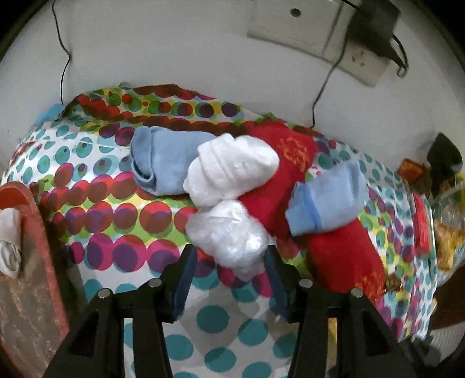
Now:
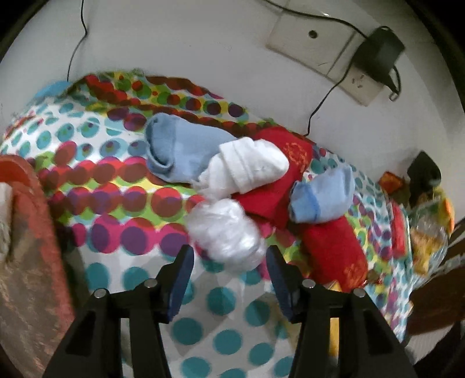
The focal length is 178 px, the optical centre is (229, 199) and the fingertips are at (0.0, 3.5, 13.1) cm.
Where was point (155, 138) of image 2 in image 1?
[136, 152]
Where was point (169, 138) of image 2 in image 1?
[147, 151]
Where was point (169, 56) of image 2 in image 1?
[152, 65]
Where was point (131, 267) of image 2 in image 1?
[123, 283]
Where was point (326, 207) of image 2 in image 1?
[330, 213]
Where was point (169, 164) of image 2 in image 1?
[151, 177]
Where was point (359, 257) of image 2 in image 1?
[374, 267]
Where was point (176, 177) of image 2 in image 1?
[161, 190]
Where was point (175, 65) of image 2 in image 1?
[161, 72]
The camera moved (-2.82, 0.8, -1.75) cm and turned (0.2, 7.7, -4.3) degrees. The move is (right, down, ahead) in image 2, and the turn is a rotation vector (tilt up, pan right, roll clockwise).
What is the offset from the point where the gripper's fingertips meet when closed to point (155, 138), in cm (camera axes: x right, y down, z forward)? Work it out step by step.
Match in image 1: (136, 152)
Lens distortion: too large to triangulate
Depth by eye ≈ 13.8 cm
Right of the camera ≈ -6.3 cm
Down from the camera ≈ -5.3 cm
From the fingertips = (right, down, depth) - fingertips = (-6.3, -5.3, 13.8) - (0.0, 3.5, 13.1) = (-6.3, -8.8, 0.7) cm
Between the fingers? no
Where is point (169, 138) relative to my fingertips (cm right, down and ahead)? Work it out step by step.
Match in image 1: (147, 151)
Lens distortion: large, but it mostly cancels out here
With the camera's turn undone = (147, 151) rotated by (-0.2, -7.7, 4.3) degrees = (120, 141)
Shift in x = 120 - 169 = -49 px
Pixels from centre = 120 - 229 = -109 px
Depth = (focal length * move right - pixels from centre * move ahead) / shift = (178 * (-2.82) - (-109) * (-1.75)) / (-49) = (-501.96 - 190.75) / (-49) = -692.71 / (-49) = 14.1 cm
Right of the camera ≈ -5.2 cm
Down from the camera ≈ -5.3 cm
From the fingertips = (right, down, depth) - fingertips = (-5.2, -5.3, 14.1) - (0.0, 3.5, 13.1) = (-5.2, -8.8, 1.0) cm
Between the fingers? no
